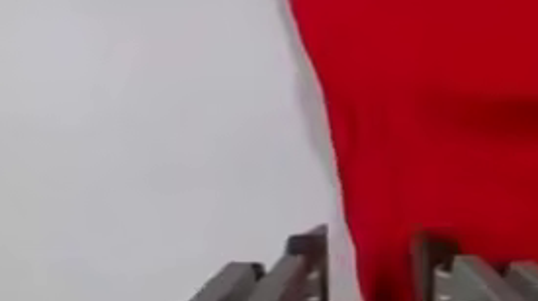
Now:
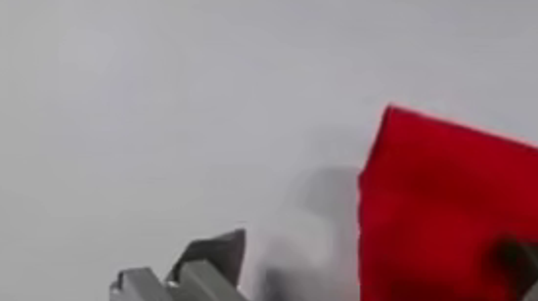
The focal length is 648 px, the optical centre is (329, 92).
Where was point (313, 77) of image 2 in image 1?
[260, 18]
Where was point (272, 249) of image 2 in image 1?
[261, 141]
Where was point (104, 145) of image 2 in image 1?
[114, 105]
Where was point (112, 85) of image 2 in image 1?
[103, 61]
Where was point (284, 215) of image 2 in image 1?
[263, 119]
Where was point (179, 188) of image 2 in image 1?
[180, 120]
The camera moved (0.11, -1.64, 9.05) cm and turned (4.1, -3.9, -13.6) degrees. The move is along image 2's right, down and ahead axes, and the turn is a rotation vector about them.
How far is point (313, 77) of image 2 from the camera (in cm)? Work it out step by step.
In image 1: (260, 18)
Lens distortion: small
With the camera's turn undone = (260, 18) rotated by (-4.1, 3.9, 13.6) degrees = (318, 56)
Parallax in y = 56 - 77 = -21 px
Pixels from centre = 56 - 92 = -36 px
Depth = (focal length * move down - pixels from centre * move ahead) / parallax = (648 * (-1.64) - (-36) * 9.05) / (-21) = (-1062.72 - (-325.8)) / (-21) = -736.92 / (-21) = 35.1 cm
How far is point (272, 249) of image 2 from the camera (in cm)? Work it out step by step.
In image 1: (261, 141)
Lens distortion: small
With the camera's turn undone = (261, 141) rotated by (-4.1, 3.9, 13.6) degrees = (290, 175)
Parallax in y = 175 - 249 = -74 px
Pixels from centre = 175 - 92 = 83 px
Depth = (focal length * move down - pixels from centre * move ahead) / parallax = (648 * (-1.64) - 83 * 9.05) / (-74) = (-1062.72 - 751.15) / (-74) = -1813.87 / (-74) = 24.5 cm
